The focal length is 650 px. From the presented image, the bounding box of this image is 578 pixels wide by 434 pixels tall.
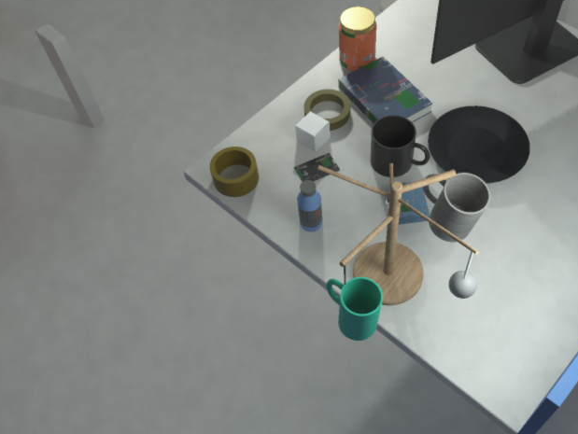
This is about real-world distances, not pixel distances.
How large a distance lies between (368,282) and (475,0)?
0.65m

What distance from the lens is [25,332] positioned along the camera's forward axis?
2.25 metres

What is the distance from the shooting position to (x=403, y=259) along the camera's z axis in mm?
1225

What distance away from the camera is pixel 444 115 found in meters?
1.41

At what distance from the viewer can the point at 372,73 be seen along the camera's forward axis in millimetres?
1490

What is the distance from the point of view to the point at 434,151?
1.36 m

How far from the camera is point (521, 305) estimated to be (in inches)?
45.92

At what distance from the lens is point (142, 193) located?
8.358 ft

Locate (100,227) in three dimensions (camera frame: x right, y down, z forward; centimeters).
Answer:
(-71.0, 4.0, 247.4)

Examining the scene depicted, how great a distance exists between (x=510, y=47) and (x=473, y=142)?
311mm

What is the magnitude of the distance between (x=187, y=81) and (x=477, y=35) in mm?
1726

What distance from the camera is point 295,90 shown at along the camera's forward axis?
1.52m

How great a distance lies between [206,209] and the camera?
8.137 ft

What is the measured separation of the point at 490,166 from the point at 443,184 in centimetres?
36.7

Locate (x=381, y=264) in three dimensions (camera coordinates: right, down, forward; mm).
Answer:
(177, 91, 1223)

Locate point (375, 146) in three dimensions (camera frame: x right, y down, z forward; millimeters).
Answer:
(175, -143, 1300)
